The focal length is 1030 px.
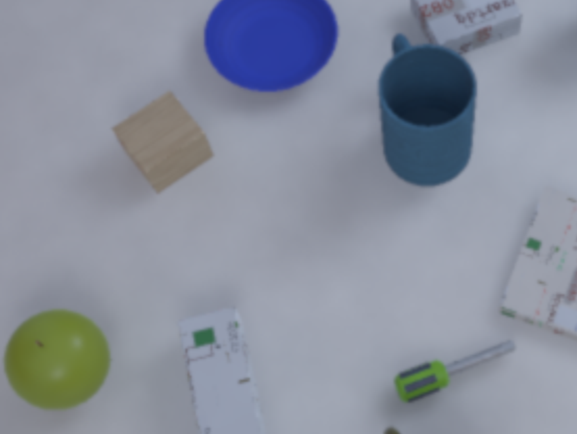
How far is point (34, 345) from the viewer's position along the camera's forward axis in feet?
2.618

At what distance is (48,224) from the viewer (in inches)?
36.25

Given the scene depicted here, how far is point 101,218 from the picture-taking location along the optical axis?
0.917m

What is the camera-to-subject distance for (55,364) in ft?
2.600

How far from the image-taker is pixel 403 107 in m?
0.906

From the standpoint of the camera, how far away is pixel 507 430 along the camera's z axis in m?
0.796

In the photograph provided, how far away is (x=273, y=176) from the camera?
91.4 centimetres

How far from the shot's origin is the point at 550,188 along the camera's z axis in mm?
860
